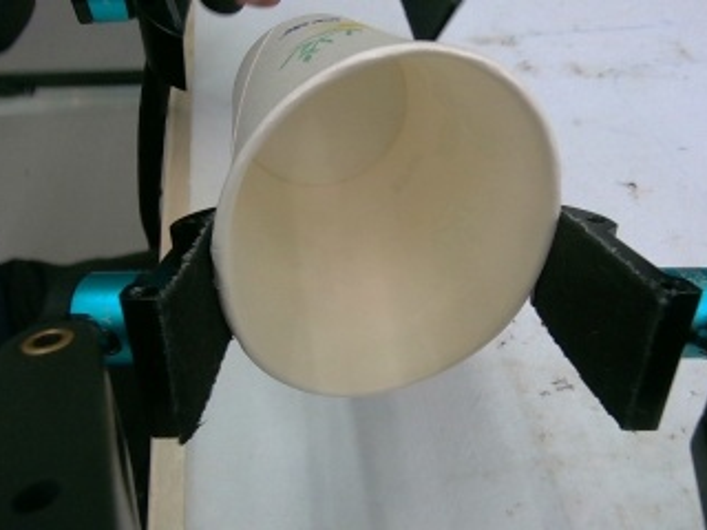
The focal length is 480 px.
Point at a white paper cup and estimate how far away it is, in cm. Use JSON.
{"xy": [385, 217], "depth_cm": 14.4}
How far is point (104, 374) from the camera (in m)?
0.063
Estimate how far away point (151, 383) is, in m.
0.074
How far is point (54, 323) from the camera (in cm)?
7.2
